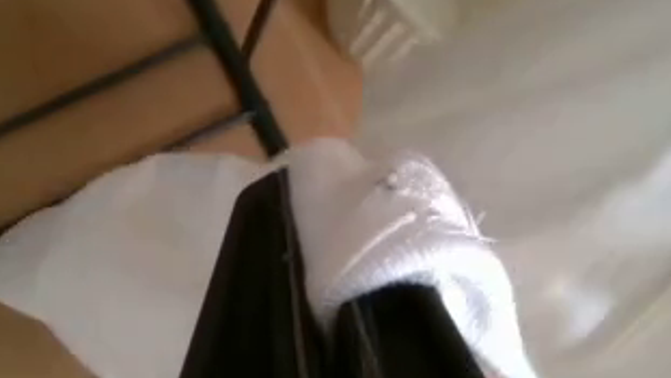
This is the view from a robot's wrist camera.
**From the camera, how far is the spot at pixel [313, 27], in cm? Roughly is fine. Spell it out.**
one hundred thirty-five centimetres

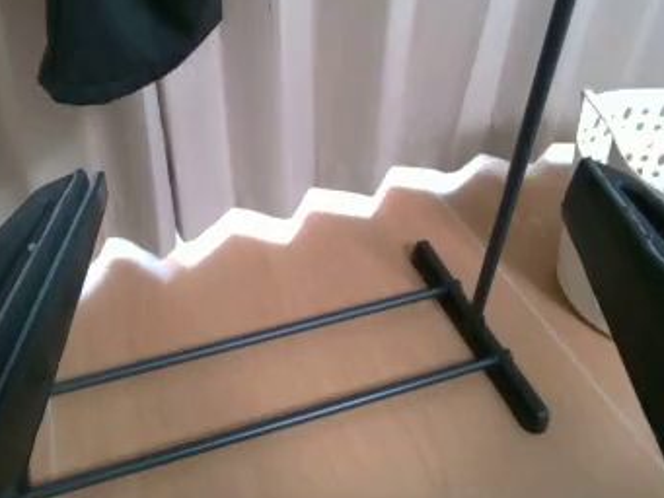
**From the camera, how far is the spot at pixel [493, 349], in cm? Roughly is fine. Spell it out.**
one hundred five centimetres

